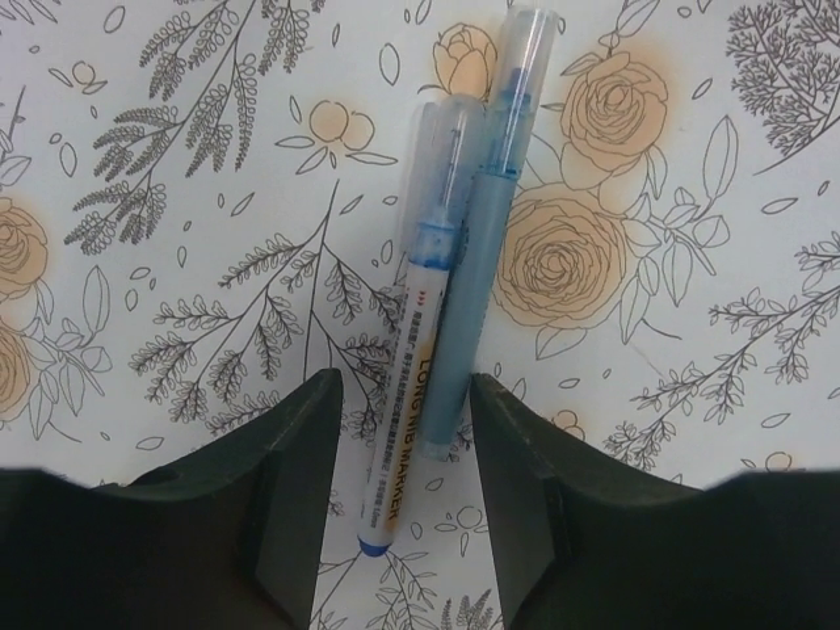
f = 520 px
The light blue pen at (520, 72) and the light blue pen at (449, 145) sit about 2.4 centimeters from each other.
